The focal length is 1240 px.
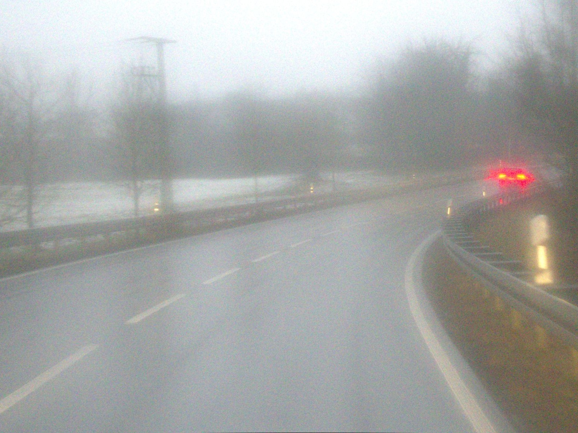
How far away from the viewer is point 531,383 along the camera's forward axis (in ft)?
34.0

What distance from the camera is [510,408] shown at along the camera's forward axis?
9297mm

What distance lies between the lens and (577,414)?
359 inches

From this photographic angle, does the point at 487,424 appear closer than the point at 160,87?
Yes

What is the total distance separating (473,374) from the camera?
416 inches

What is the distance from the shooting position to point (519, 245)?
9971 millimetres

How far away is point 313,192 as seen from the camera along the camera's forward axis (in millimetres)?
58659

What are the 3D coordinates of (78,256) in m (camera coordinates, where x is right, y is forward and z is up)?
(-4.65, 27.36, -0.88)

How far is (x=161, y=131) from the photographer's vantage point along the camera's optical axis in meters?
50.3

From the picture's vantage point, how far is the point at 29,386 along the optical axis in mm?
9409

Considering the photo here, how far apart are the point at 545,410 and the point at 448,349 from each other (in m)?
3.60

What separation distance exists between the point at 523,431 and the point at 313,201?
1976 inches

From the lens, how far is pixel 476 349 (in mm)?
12457

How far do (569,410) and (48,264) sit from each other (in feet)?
57.9

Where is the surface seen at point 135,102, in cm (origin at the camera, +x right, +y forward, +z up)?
(-609, 4922, 450)

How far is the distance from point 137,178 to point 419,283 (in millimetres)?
29939

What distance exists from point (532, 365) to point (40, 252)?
15348 millimetres

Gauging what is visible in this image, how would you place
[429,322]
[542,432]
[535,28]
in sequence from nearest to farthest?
[542,432] → [429,322] → [535,28]

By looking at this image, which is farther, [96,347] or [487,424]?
[96,347]

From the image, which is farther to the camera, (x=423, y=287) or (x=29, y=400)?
(x=423, y=287)

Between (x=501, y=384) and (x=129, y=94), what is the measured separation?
41016mm

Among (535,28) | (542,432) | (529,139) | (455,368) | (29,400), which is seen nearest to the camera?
(542,432)

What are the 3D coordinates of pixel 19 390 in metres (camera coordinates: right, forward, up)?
(-1.97, 9.10, -1.27)
